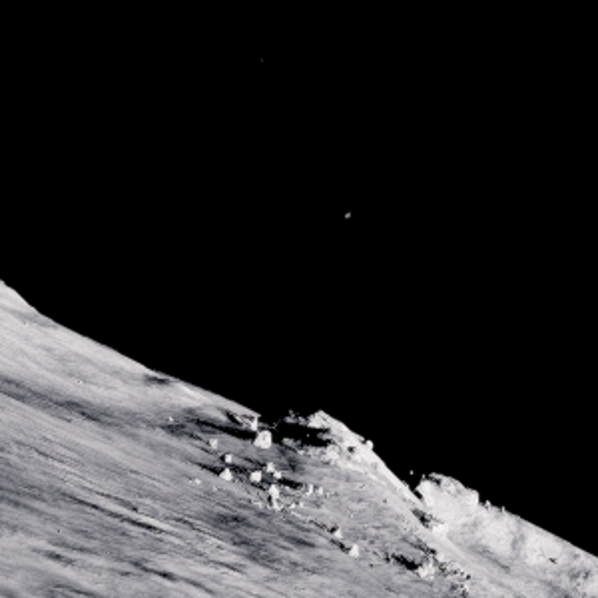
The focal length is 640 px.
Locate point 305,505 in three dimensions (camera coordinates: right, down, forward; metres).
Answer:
(0.99, 23.33, 68.52)

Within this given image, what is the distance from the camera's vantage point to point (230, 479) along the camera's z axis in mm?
59437

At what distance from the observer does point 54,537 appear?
12060mm

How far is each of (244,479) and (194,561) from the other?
53.1 metres

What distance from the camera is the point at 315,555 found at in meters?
34.3

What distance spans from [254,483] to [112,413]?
830 inches

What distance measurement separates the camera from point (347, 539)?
188 feet

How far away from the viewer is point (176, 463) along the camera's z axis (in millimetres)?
51527

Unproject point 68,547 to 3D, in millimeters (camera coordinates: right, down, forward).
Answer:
(-4297, 4782, 11886)

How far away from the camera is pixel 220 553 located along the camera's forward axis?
2012 centimetres

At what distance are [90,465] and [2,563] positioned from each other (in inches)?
638

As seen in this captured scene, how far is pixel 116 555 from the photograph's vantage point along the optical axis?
13260 millimetres

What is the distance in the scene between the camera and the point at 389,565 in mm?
52826

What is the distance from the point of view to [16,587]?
8.51 metres

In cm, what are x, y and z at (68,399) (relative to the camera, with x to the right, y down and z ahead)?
(-2405, 1130, 6822)
